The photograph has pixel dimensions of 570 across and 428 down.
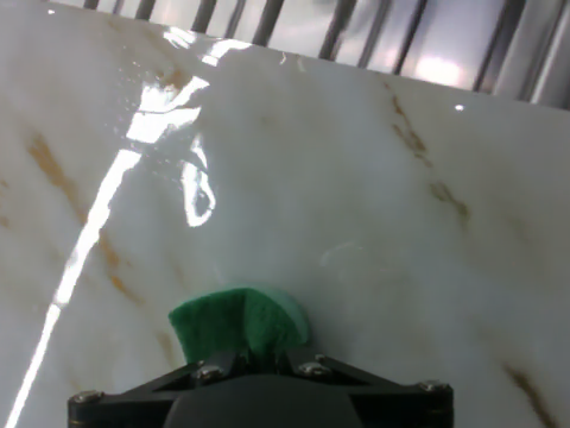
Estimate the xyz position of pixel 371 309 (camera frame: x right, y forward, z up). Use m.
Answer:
(0.041, 0.260, -0.046)

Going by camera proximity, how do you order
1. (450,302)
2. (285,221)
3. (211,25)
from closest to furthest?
1. (450,302)
2. (285,221)
3. (211,25)

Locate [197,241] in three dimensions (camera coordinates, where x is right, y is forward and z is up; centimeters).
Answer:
(-4.8, 29.1, -1.5)

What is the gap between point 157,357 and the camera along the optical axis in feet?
0.956

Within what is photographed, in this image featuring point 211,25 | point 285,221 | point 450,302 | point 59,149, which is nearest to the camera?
point 450,302

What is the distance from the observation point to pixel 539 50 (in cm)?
25.2

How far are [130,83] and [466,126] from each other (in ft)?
0.624

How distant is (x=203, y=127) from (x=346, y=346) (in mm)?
140

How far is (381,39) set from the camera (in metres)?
0.275

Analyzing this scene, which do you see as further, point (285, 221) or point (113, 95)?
point (113, 95)

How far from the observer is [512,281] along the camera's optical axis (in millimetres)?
243

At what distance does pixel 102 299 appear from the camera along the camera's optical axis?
306 millimetres

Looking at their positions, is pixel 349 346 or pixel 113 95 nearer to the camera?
pixel 349 346

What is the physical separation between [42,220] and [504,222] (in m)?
0.259

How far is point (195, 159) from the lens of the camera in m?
0.297

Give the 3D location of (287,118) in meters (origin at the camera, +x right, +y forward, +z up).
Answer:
(0.002, 0.283, 0.051)

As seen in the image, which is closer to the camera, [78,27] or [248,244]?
[248,244]

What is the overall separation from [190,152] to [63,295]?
0.375 feet

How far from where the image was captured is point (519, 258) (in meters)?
0.243

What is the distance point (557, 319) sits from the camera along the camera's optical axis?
0.774 feet

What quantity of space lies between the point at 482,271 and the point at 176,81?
0.192m

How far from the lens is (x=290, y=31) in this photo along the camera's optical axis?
0.953 ft

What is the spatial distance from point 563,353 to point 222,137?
193 mm
